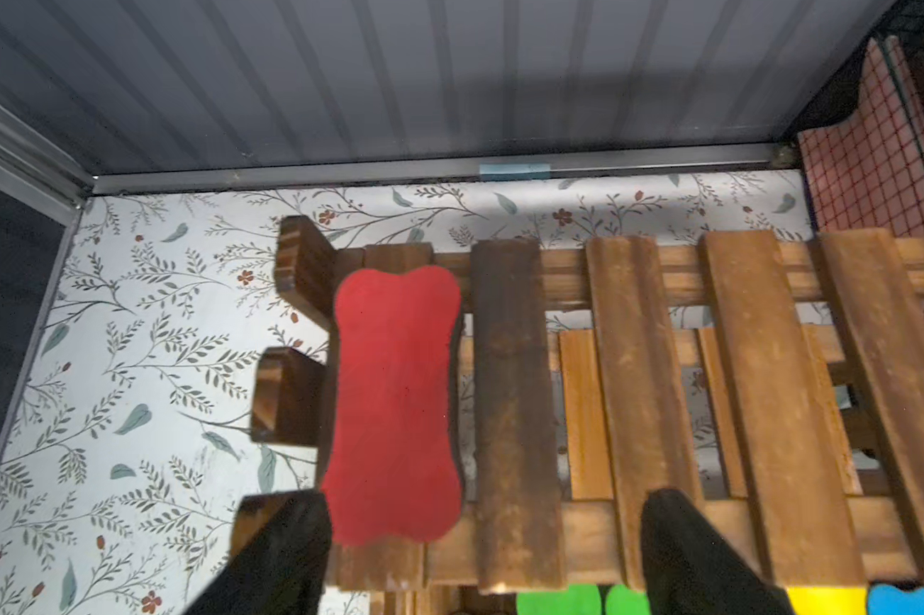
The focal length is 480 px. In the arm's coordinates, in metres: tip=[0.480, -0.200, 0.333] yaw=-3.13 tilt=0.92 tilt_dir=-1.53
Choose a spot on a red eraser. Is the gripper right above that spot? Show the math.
Red eraser: at (390, 484)
Where the gripper would land: (485, 507)
Error right in the image ≈ -0.025 m
Error up in the image ≈ 0.005 m
Image right, in the arm's axes = (cos(yaw), sin(yaw)) = (cos(-3.13), sin(-3.13)) = (-1.000, -0.012)
Image up, in the arm's axes = (-sin(yaw), cos(yaw)) = (0.012, -1.000)
Move = error right × image right + error up × image up = -0.025 × (-1.000, -0.012) + 0.005 × (0.012, -1.000) = (0.025, -0.005) m
New position = tip + move = (0.480, -0.200) + (0.025, -0.005) = (0.505, -0.205) m
Length of the move = √(0.025² + (-0.005)²) = 0.025 m
Lined up (within 0.02 m)? 0.025 ≥ 0.02, so no
